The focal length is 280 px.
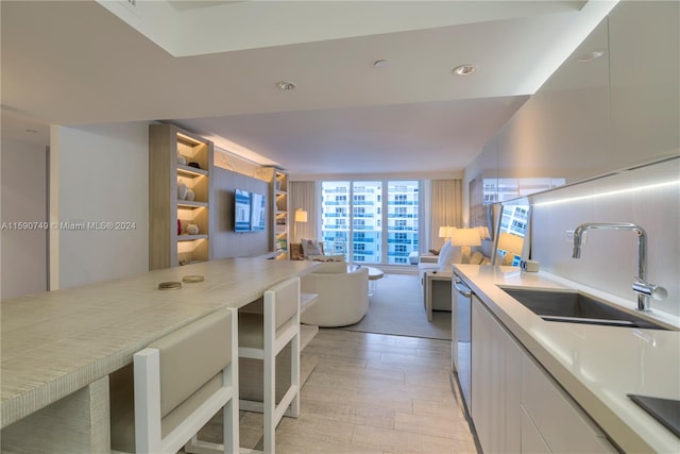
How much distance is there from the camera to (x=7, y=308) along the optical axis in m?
0.98

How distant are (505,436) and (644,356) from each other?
642 mm

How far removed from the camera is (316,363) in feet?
8.80

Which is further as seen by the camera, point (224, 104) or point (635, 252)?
point (224, 104)

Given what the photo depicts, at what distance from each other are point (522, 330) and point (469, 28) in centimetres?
144

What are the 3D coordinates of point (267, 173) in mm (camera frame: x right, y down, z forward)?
(-1688, -1232, 6582)

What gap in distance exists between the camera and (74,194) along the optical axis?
290 centimetres

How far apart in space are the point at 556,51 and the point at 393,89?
0.98m

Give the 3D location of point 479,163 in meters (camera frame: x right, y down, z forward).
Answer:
(2.56, -1.17, 5.20)

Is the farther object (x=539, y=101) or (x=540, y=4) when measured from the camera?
(x=539, y=101)

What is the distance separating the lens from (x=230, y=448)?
3.75 ft

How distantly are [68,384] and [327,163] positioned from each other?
19.5 feet

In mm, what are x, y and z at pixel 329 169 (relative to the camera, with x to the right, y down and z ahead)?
(-252, -1435, 7098)

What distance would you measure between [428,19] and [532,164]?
1.10m

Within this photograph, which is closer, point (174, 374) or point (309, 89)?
point (174, 374)

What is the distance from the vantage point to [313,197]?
8102mm

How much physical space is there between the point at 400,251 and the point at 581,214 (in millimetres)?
6165

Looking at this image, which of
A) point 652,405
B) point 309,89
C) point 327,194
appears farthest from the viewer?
point 327,194

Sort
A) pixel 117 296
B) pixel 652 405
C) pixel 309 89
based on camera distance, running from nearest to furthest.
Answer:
pixel 652 405 < pixel 117 296 < pixel 309 89

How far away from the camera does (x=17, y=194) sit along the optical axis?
388 cm

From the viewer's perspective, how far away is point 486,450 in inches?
55.9

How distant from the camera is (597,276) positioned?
1.62m

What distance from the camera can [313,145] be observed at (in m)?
4.79
